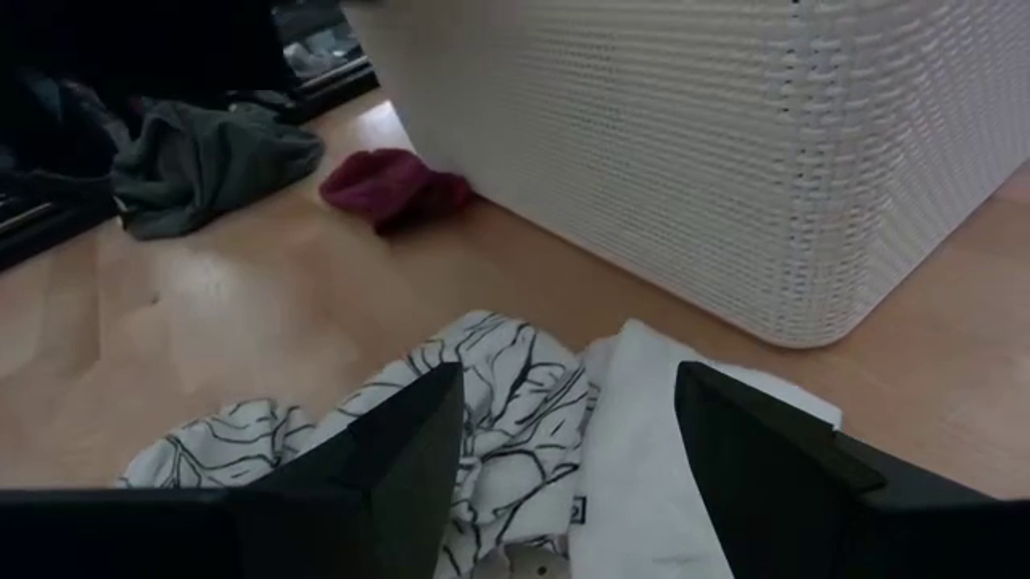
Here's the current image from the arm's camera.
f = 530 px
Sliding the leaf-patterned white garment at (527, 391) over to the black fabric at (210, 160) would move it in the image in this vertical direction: up.
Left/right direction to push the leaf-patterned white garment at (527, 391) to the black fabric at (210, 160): left.
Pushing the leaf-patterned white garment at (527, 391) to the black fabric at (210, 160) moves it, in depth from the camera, farther
